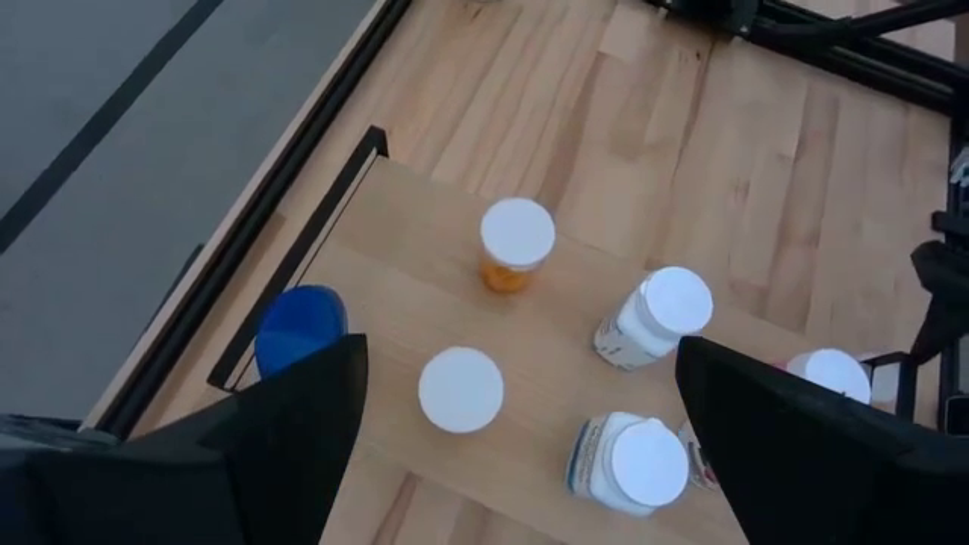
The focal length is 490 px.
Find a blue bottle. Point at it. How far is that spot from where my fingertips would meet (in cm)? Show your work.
Where the fingertips would meet: pixel (533, 362), depth ~ 11.0 cm
Blue bottle: pixel (305, 320), depth ~ 23.4 cm
Forward = object depth - fingertip depth = 23.4 - 11.0 = 12.4 cm
Right of the fingertips ~ -9.7 cm
Down from the fingertips ~ 0.2 cm
Straight-line distance = sqrt(forward**2 + right**2 + down**2) = sqrt(12.4**2 + (-9.7)**2 + 0.2**2) = 15.7 cm
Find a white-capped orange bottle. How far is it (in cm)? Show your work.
Pixel: (517, 221)
Edge pixels: (483, 246), (553, 246)
Apparent size = 553 - 483 = 70 px
Real size ~ 4.2 cm
Distance = focal length * real size / apparent size = 490 * 4.2 / 70 = 29.4 cm
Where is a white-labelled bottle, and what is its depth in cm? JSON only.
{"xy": [663, 312], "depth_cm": 27.6}
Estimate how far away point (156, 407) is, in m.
0.418
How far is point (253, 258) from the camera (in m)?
0.484
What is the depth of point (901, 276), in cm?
56.8
